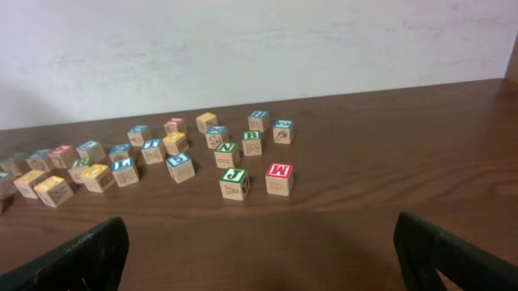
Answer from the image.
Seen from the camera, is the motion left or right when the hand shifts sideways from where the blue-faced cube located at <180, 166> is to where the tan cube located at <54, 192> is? Left
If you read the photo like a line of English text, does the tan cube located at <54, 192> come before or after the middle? Before
